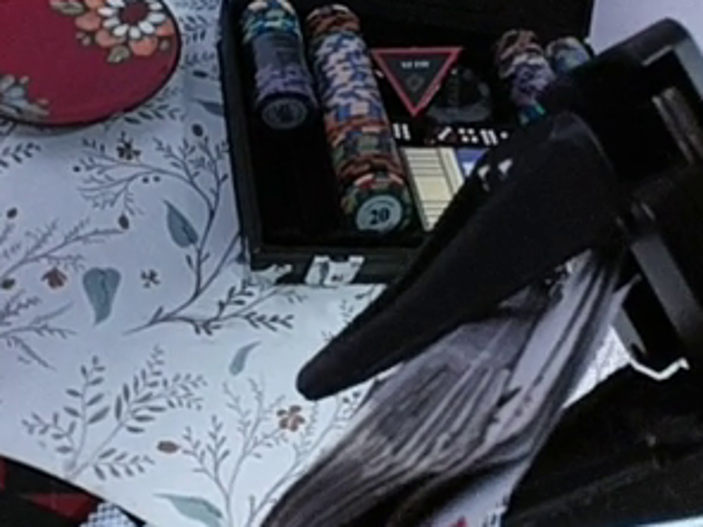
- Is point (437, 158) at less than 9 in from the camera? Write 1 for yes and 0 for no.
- 0
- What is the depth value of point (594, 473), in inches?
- 6.3 in or so.
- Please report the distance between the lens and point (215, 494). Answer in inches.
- 14.1 in, roughly.
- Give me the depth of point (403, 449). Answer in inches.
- About 4.4 in.
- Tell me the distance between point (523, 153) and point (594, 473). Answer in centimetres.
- About 6.7 cm, straight-line.
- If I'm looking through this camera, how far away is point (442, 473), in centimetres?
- Roughly 10.9 cm from the viewpoint.
